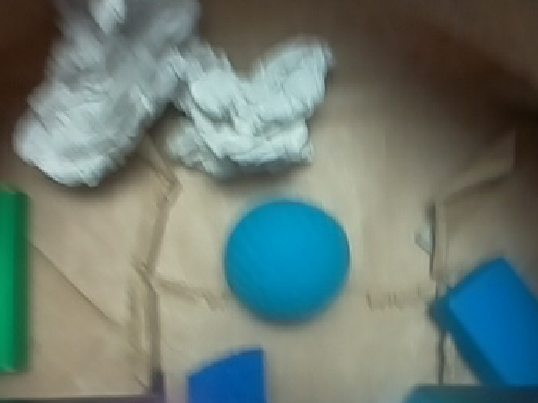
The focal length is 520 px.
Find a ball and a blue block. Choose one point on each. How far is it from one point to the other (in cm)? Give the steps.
Ball: at (286, 261), depth ≈ 15.9 cm
Blue block: at (505, 335), depth ≈ 17.2 cm
Gap across the image ≈ 7.9 cm
Depth gap = 17.2 − 15.9 = 1.3 cm
Total distance = √(gap across the image² + depth gap²) = √(7.9² + 1.3²) = 8.0 cm
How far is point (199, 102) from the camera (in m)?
0.17
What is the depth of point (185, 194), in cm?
19.0
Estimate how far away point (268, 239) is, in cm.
16.0
